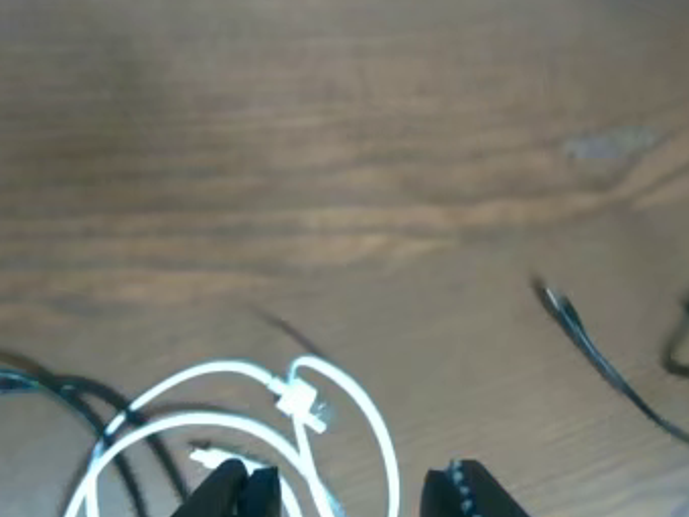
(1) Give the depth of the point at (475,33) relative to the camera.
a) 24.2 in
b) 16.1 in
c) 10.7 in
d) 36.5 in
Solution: b
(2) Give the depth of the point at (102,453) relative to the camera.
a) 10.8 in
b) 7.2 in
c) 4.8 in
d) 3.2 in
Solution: a
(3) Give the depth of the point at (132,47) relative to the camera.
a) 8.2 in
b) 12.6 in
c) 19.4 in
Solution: b
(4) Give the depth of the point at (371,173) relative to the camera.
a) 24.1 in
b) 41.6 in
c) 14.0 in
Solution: c
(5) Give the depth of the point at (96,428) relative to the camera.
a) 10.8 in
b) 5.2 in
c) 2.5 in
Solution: a
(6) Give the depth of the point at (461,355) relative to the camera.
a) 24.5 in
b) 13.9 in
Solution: b
